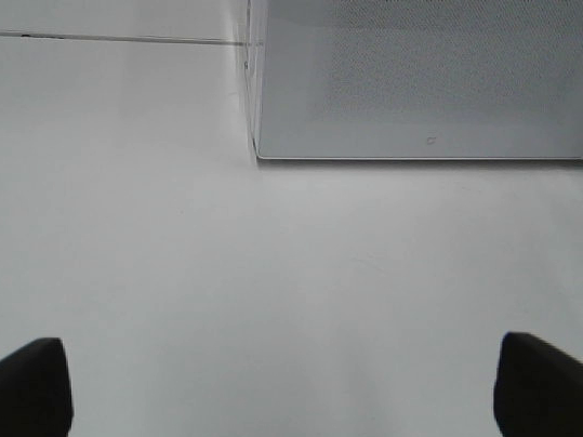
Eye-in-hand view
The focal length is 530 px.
[INFO] the microwave at (x=429, y=76) offset from the jaw tips along pointing direction: 0.386 metres
[INFO] planar fingertip move to the microwave at (x=429, y=76): 0.131 metres right; 0.037 metres up
